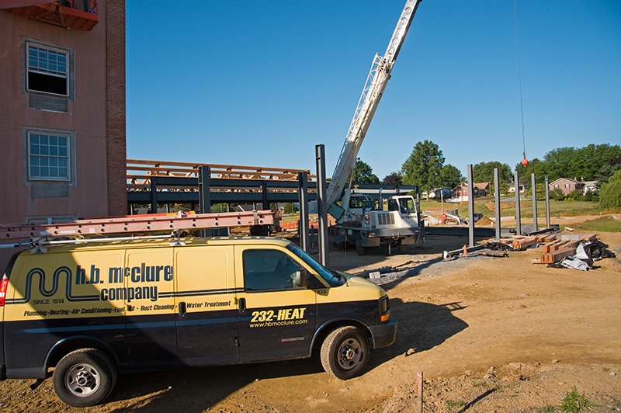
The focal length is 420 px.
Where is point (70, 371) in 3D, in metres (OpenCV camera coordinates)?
(-2.96, 2.04, 5.19)

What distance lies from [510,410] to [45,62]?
14.9m

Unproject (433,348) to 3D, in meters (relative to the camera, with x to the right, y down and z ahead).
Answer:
(1.95, 2.26, 6.67)

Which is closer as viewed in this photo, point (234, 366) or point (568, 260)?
point (234, 366)

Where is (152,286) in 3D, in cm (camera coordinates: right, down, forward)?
(-202, 103, 538)

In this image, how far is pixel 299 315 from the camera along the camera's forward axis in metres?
5.64

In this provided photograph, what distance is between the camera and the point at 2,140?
12.1m

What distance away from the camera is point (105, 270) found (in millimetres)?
5316

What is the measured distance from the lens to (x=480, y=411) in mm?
4426

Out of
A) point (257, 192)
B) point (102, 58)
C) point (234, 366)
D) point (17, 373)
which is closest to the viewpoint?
point (17, 373)

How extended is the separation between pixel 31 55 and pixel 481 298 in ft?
47.4

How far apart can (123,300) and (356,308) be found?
3058mm

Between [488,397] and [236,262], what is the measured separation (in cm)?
341

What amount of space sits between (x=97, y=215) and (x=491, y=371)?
41.5 ft

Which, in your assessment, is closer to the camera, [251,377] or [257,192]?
[251,377]

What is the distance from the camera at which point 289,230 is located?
36.2m

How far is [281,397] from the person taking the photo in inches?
209

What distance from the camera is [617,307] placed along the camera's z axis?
8.75m

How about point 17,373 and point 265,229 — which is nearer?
point 17,373

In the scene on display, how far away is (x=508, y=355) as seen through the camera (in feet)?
20.1

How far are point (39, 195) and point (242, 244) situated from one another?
1009 centimetres

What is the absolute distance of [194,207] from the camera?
2447cm

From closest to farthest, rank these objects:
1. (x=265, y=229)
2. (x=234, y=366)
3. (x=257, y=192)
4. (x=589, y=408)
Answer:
(x=589, y=408)
(x=234, y=366)
(x=265, y=229)
(x=257, y=192)
